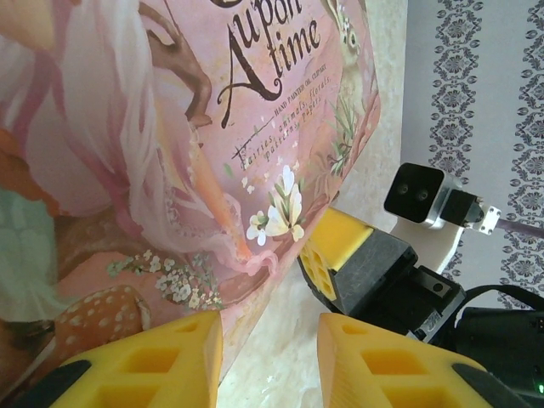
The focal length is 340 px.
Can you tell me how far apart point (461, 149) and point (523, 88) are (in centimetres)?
12.7

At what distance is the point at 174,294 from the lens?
0.295 ft

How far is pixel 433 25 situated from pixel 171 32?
682mm

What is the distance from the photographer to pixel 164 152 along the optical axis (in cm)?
8.3

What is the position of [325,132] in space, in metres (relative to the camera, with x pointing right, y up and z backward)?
(0.027, 0.034, -0.153)

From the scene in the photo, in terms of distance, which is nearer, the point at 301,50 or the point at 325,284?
the point at 301,50

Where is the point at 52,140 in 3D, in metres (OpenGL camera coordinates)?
(-0.040, 0.012, -0.062)

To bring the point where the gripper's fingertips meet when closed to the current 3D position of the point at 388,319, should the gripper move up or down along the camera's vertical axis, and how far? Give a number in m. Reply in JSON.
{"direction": "down", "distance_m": 0.034}

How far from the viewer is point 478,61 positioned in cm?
57.5

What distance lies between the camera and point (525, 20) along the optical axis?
20.98 inches

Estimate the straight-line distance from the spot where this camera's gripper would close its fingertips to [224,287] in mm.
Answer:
20

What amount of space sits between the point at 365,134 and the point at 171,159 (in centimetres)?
14.1

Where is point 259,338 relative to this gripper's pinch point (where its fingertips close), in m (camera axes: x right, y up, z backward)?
(-0.006, -0.076, -0.186)

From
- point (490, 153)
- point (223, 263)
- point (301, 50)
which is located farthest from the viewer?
point (490, 153)

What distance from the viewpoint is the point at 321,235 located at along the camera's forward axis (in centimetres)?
19.4

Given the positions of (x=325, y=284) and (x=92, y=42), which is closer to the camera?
(x=92, y=42)

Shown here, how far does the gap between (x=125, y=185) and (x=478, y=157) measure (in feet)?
2.194

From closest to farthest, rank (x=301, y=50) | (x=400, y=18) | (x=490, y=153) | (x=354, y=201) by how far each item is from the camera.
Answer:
(x=301, y=50)
(x=354, y=201)
(x=400, y=18)
(x=490, y=153)

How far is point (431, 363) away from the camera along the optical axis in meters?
0.064

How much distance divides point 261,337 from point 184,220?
21.9 cm

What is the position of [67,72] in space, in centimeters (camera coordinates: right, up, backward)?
(-3.8, 2.6, -6.3)

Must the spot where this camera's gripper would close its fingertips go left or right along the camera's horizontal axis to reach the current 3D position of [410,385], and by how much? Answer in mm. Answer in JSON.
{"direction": "right", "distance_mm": 25}

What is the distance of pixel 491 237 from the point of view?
1.969 ft

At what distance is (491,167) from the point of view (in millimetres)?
585

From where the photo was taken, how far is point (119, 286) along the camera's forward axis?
0.252 feet

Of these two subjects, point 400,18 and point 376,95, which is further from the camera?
point 400,18

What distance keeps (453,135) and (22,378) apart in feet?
2.277
